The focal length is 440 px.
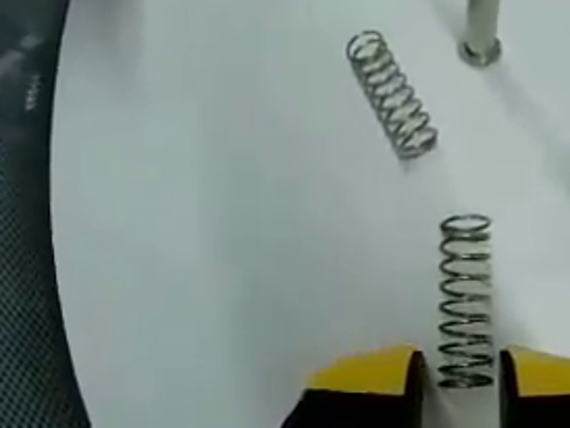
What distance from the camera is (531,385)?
81 mm

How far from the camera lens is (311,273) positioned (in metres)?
0.143

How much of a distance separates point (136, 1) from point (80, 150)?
100 mm

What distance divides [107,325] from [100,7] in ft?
0.656

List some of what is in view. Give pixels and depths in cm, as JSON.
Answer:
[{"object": "outer spring", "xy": [467, 291], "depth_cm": 12.3}]

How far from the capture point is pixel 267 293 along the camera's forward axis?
14.6 centimetres

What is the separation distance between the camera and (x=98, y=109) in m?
0.212

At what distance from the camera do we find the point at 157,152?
0.608 feet

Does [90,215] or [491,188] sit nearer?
[491,188]

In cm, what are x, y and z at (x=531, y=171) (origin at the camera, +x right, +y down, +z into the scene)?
(8.0, -1.3, 12.7)

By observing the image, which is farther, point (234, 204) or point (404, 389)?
point (234, 204)

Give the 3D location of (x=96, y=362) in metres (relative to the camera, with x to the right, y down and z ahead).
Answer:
(-0.082, 0.060, 0.163)

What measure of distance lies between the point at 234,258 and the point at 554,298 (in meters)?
0.106

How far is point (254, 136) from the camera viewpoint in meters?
0.170

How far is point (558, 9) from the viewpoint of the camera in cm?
14.4

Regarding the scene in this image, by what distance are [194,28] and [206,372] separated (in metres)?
0.158

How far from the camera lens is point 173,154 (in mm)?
181

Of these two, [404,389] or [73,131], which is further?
[73,131]
